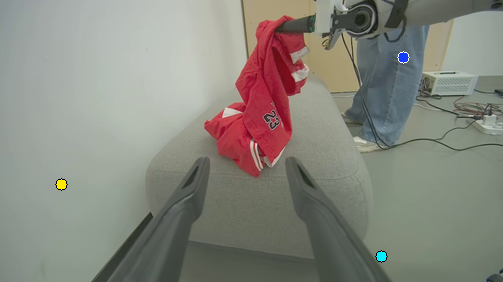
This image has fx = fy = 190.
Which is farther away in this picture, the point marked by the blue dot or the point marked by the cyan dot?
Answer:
The point marked by the blue dot
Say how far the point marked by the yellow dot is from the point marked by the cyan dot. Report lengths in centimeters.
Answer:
93.1 cm
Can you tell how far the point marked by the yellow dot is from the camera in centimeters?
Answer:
47.6 cm
